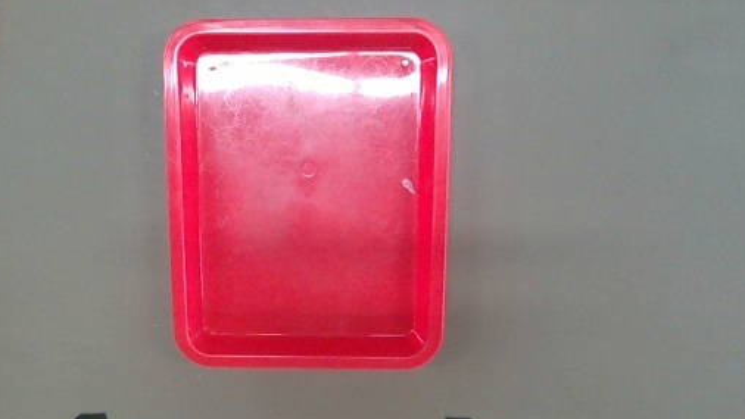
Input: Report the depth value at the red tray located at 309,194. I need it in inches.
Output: approx. 22.2 inches
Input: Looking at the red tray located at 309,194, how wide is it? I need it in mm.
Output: approx. 264 millimetres
